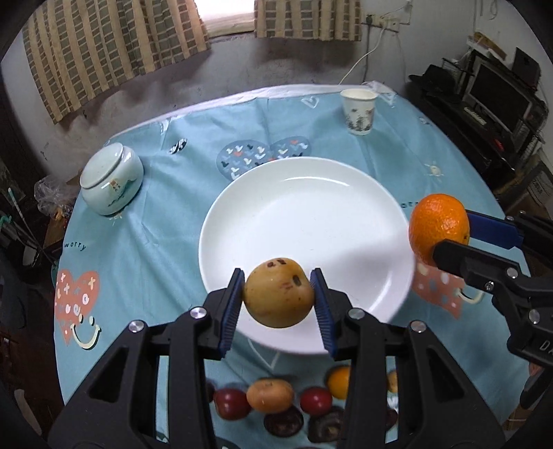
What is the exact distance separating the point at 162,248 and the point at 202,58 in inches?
33.91

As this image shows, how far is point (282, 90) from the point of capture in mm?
475

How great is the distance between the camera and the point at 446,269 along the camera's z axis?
8.4cm

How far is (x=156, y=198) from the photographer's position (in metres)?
0.313

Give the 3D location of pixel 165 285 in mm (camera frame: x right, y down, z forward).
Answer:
(-139, 84, 230)

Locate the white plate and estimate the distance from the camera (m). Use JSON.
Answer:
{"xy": [311, 207], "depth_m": 0.283}

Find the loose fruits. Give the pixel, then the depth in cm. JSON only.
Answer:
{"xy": [273, 397], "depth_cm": 14.0}

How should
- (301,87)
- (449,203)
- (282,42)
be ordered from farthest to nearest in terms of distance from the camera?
(282,42), (301,87), (449,203)

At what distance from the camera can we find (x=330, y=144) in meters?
0.360

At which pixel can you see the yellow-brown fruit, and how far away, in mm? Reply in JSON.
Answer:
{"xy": [278, 293], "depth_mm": 93}

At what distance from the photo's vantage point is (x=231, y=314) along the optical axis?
84mm

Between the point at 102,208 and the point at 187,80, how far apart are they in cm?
77.7

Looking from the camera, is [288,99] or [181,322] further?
[288,99]

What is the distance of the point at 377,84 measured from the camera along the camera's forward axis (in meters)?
0.488

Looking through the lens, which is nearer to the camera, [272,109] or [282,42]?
[272,109]

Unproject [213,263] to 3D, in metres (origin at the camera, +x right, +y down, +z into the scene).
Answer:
(-0.070, 0.050, 0.228)

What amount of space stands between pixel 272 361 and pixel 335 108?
0.483 metres

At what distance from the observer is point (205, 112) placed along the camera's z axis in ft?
1.459

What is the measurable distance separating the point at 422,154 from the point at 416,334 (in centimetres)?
40.2

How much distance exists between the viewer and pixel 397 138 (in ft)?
1.194
